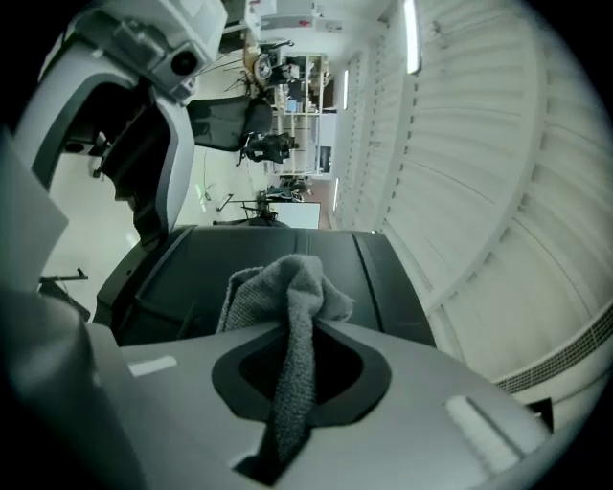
**Which one's further back, the spot at pixel (283, 121) or the spot at pixel (225, 125)?**
the spot at pixel (283, 121)

**Between the spot at pixel (225, 125) and the spot at pixel (283, 121), how far is it? (Unit: meters)**
4.404 m

**The spot at pixel (263, 303) — depth? (Unit: meters)**
0.110 m

**How far away does the spot at pixel (201, 300) sit from the point where this was shot? (Unit: meters)**
0.204 m

**Is the spot at pixel (194, 205) located more distant from the camera compared to the spot at pixel (377, 271)? Answer yes or no.**
yes

